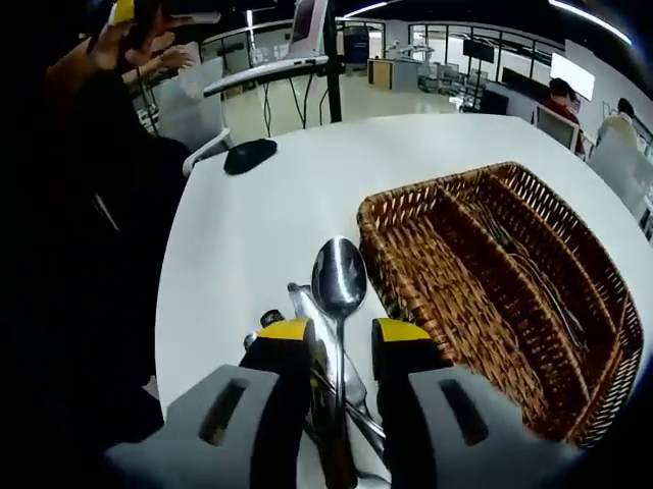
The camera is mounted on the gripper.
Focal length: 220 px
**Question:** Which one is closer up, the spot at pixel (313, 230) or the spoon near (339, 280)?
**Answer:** spoon near (339, 280)

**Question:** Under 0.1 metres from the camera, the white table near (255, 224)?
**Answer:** Nope

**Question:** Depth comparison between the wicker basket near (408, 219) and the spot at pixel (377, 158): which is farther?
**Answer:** spot at pixel (377, 158)

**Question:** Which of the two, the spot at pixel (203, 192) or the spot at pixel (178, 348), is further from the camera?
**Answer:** spot at pixel (203, 192)

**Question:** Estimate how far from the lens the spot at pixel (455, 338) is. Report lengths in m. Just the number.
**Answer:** 0.128

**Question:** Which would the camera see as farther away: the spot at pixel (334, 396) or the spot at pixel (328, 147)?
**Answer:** spot at pixel (328, 147)

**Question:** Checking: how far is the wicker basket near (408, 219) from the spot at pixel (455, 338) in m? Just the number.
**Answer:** 0.122

